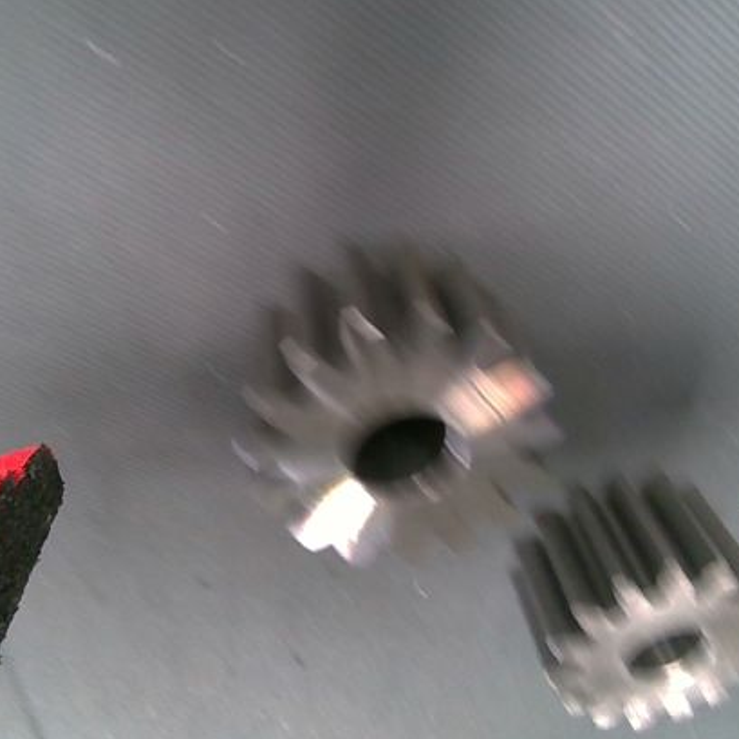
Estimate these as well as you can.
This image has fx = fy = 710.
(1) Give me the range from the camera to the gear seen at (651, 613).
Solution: 11.5 centimeters.
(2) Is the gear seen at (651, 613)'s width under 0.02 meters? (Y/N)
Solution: N.
